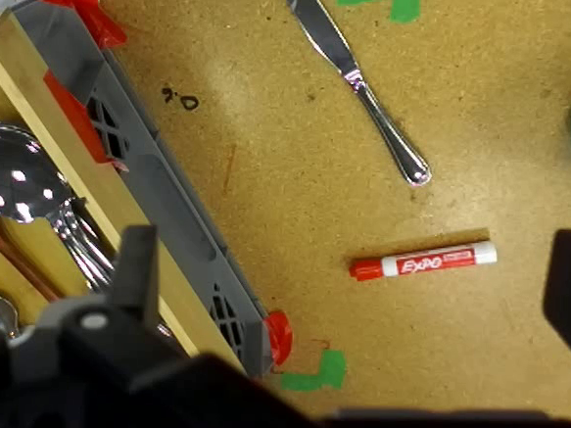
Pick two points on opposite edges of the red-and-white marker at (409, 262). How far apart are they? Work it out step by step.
Real span ≈ 12.6 cm
Endpoints: (349, 271), (496, 251)
Span in the image = √((496 - 349)² + (271 - 251)²) = 148 px
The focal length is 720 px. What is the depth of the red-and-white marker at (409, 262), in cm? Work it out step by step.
Depth = focal length · real span / span in the image = 720 · 12.6 / 148 = 61.3 cm
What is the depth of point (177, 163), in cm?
61.1
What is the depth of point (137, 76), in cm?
56.8
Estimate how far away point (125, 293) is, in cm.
12.6
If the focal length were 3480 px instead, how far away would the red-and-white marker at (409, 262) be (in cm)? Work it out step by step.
Depth = focal length · real span / span in the image = 3480 · 12.6 / 148 = 296.3 cm
